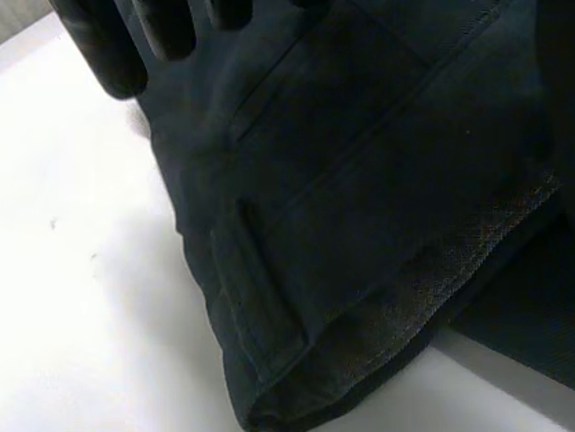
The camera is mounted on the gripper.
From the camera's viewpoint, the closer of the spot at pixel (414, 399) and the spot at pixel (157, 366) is the spot at pixel (414, 399).
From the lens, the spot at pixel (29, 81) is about 51.6cm away.
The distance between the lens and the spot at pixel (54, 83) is 49.7cm.
